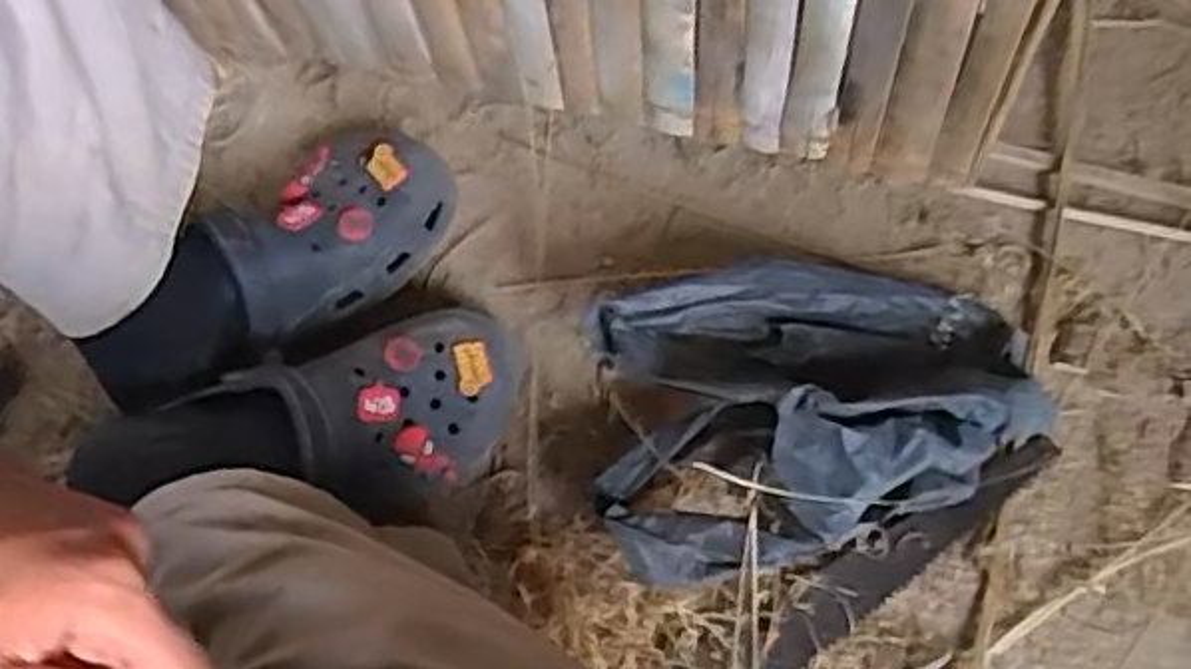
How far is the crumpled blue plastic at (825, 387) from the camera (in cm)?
63.4
